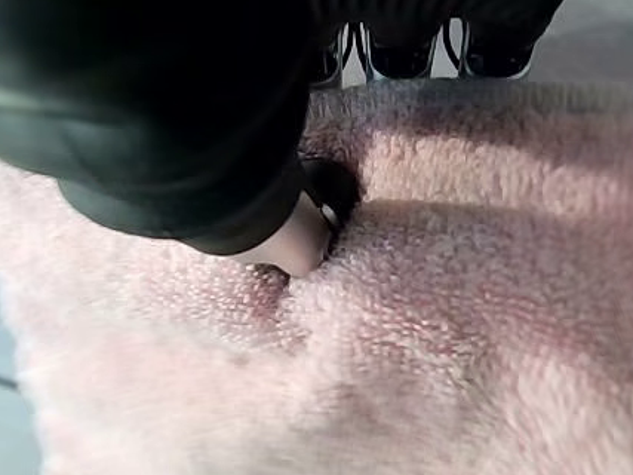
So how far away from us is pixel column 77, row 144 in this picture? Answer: 62 mm.
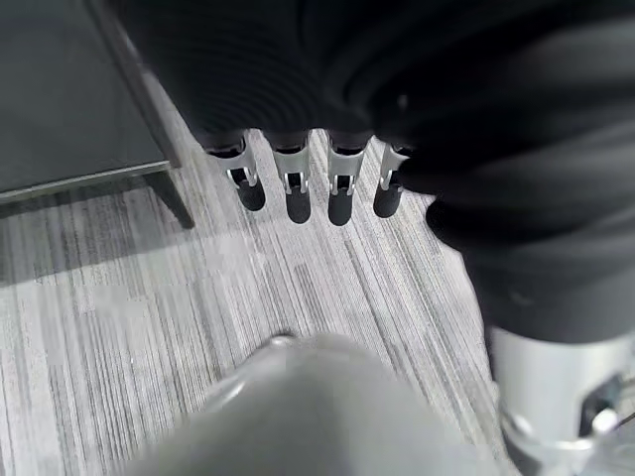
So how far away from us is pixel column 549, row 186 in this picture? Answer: 63 mm.
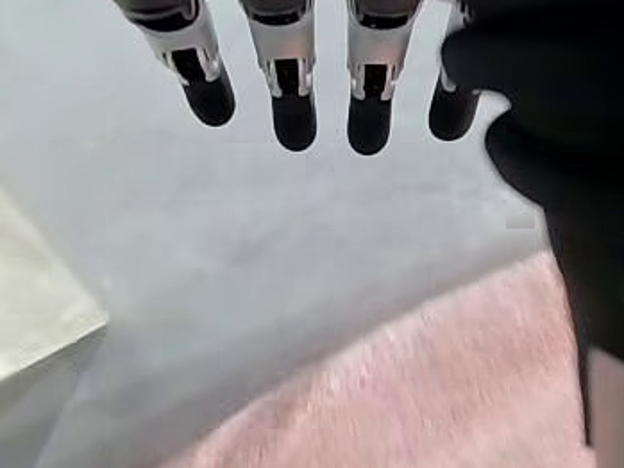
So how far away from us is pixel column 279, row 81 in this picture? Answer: 159 mm.
